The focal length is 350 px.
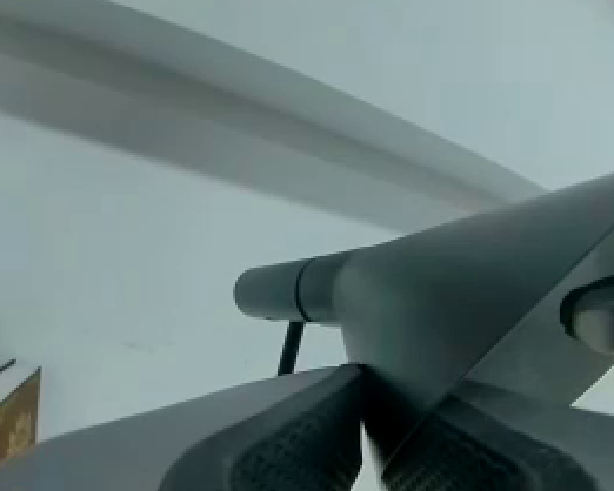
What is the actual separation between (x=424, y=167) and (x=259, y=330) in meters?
0.486

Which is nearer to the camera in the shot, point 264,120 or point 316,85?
point 316,85

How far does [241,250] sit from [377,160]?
1.083ft

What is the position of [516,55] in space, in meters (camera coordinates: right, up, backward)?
(0.490, 0.449, -0.670)

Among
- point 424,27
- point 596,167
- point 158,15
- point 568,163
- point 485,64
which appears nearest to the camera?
point 158,15

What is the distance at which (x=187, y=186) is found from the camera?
0.578 metres

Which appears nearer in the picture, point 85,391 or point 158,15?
point 158,15

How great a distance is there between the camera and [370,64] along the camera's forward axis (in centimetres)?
52.1

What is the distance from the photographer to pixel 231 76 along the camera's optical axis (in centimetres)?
53.4

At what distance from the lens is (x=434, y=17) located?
1.887 ft

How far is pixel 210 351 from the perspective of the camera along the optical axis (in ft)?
1.939

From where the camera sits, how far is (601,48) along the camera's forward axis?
0.879 metres

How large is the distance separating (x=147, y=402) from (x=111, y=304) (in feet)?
0.548

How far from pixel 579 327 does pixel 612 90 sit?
1374 millimetres

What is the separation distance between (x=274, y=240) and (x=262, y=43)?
0.326 metres

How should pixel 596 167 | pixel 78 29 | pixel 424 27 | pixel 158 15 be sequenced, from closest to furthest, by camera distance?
1. pixel 158 15
2. pixel 78 29
3. pixel 424 27
4. pixel 596 167

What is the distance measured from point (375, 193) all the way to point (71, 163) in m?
0.546

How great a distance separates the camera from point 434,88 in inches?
22.45

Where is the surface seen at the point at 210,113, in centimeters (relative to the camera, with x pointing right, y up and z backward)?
(-17.2, 22.4, -58.9)

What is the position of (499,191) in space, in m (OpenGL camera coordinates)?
(0.475, 0.127, -0.786)

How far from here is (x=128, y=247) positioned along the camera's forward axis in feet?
1.793

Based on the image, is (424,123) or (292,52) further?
(424,123)

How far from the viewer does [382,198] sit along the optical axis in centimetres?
71.0
